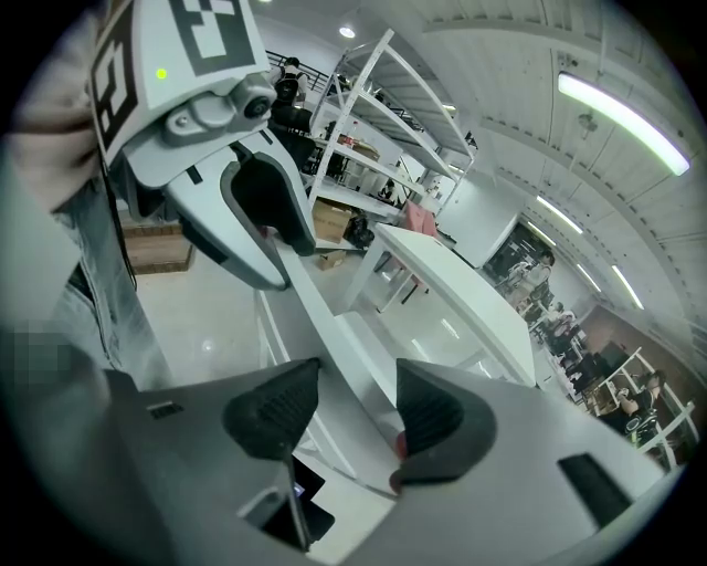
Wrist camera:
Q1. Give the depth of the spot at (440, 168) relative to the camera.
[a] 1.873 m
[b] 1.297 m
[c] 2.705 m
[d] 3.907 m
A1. a

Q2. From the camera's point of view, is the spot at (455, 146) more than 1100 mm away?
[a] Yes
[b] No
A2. a

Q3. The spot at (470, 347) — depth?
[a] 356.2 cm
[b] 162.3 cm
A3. b

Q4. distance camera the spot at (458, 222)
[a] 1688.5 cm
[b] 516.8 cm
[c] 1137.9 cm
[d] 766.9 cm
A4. b

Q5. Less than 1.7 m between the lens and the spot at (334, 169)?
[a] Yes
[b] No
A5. b

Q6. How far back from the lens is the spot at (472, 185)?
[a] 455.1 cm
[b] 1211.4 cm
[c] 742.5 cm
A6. a

